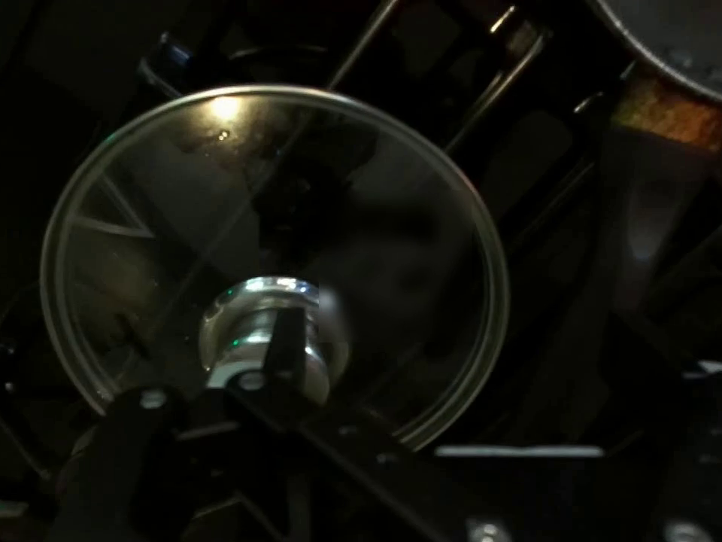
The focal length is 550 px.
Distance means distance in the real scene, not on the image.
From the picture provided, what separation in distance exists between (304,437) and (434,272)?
156 mm

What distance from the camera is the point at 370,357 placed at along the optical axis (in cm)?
26.2

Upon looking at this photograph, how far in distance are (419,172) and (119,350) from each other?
158 millimetres

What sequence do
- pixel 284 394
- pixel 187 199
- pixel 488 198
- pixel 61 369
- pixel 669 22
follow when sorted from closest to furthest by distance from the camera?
pixel 284 394
pixel 669 22
pixel 187 199
pixel 488 198
pixel 61 369

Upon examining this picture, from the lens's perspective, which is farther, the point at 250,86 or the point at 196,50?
the point at 196,50

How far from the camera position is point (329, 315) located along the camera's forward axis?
210 millimetres

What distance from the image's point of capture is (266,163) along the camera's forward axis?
0.695ft

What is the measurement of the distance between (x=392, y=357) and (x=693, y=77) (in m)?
0.160

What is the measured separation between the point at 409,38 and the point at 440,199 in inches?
2.78

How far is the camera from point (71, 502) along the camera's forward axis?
82 mm

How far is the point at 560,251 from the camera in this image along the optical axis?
277 mm

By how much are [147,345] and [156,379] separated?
20mm

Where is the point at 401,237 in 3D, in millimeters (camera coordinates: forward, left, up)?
(230, -17, 14)

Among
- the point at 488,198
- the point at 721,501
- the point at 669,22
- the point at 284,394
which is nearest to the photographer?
the point at 721,501

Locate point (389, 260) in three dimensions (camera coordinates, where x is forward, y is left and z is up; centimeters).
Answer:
(23.6, -1.2, 0.5)

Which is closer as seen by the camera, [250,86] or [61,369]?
[250,86]

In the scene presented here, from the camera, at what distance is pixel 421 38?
0.758 feet

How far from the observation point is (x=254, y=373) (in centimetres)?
11.6

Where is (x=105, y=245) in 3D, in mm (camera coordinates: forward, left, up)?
(222, 104, 11)

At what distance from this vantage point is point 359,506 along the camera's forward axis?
0.080m

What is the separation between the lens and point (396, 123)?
19.4cm

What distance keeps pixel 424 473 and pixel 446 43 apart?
19.6 cm

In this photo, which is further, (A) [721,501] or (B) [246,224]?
(B) [246,224]
